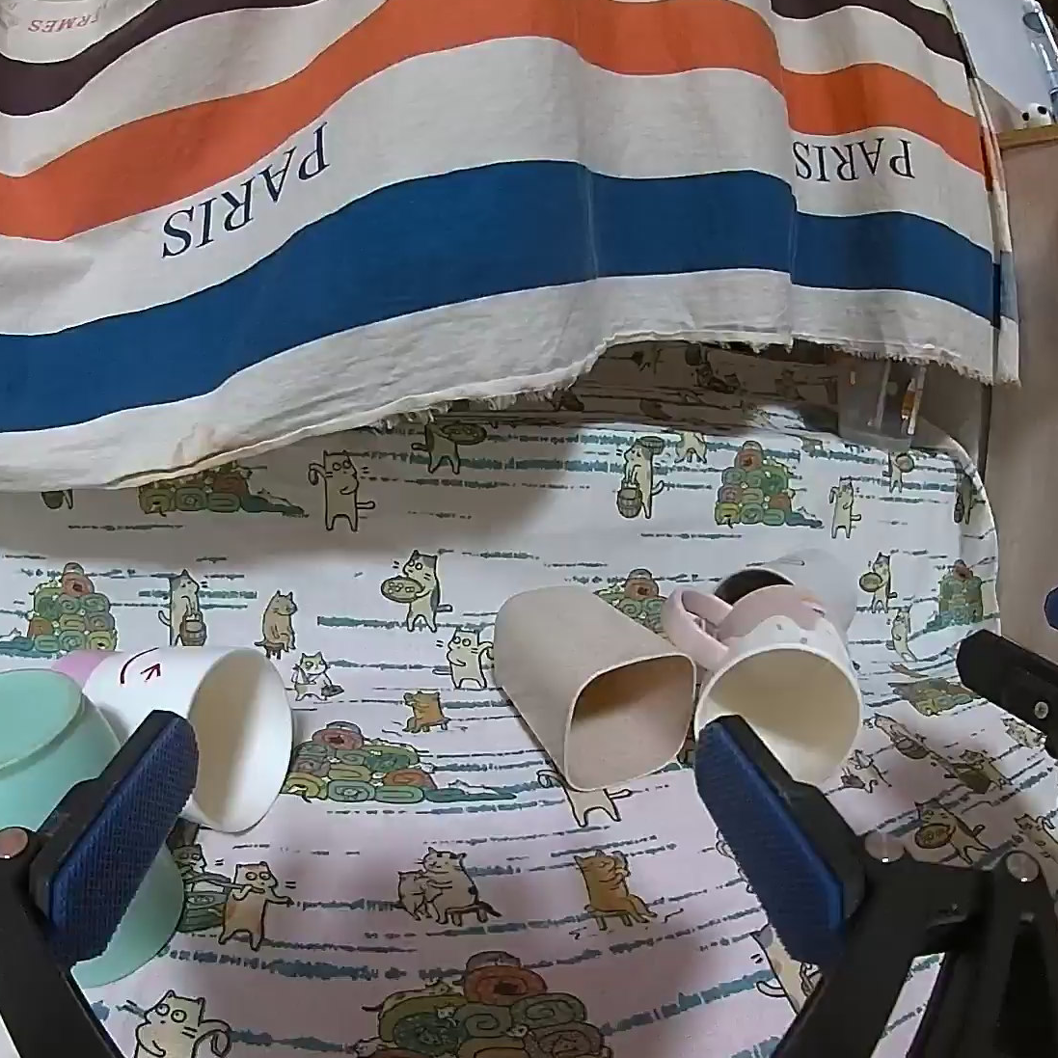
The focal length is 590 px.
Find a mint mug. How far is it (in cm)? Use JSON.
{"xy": [8, 743], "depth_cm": 13.4}
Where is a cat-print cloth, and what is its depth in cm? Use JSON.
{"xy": [442, 952], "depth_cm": 17.1}
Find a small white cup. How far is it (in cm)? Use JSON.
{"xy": [773, 660], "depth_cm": 23.1}
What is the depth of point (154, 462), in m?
0.281
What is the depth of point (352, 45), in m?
0.243
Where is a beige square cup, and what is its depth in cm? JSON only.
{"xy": [629, 717], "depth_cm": 29.6}
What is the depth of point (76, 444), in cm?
27.8
